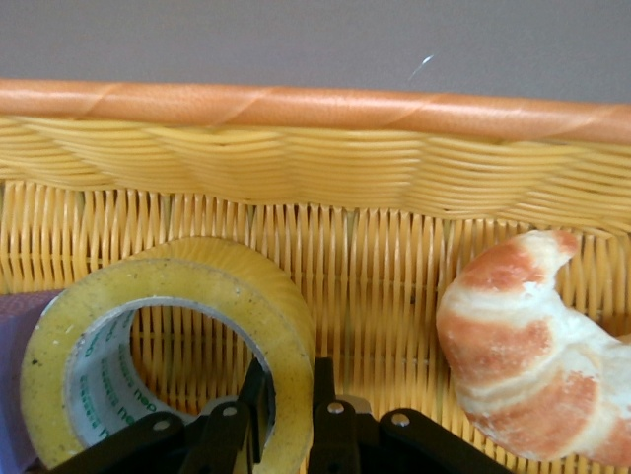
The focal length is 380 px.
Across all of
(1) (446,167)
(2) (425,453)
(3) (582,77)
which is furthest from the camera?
(3) (582,77)

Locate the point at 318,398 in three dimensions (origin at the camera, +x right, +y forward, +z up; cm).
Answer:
(0.0, 12.7, -5.3)

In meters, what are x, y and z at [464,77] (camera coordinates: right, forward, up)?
(0.066, 0.170, 0.072)

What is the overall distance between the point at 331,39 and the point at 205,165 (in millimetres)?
83

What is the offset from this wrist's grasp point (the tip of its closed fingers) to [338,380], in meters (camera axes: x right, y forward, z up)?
(0.021, 0.026, -0.011)

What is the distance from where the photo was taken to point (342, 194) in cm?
16.0

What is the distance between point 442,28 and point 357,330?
0.466 feet

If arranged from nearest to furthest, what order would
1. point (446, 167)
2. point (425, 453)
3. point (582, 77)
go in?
1. point (425, 453)
2. point (446, 167)
3. point (582, 77)

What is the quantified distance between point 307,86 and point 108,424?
17.6 centimetres

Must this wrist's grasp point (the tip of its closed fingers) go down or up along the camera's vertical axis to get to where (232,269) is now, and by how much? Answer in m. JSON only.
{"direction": "up", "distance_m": 0.048}

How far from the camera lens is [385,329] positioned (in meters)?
0.186

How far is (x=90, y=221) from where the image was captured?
0.185 metres

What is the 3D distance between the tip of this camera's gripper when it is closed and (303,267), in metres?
0.051

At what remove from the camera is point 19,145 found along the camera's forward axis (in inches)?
5.44

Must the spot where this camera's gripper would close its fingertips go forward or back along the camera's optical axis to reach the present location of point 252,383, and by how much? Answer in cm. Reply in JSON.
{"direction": "back", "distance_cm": 2.6}

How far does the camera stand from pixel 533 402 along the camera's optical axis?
0.136m

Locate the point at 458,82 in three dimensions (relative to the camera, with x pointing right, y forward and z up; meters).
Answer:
(0.064, 0.171, 0.070)

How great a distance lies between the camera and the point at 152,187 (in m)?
0.171

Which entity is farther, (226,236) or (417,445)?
(226,236)

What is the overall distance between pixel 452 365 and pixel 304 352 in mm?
65

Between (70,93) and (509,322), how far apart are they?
162 mm

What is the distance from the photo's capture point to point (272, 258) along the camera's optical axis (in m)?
0.184

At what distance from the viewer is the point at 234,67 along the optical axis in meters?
0.177

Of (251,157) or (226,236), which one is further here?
(226,236)

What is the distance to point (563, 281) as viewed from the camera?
0.555 feet

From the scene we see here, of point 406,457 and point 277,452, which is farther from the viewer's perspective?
point 277,452

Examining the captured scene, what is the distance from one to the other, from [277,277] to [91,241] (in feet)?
0.320
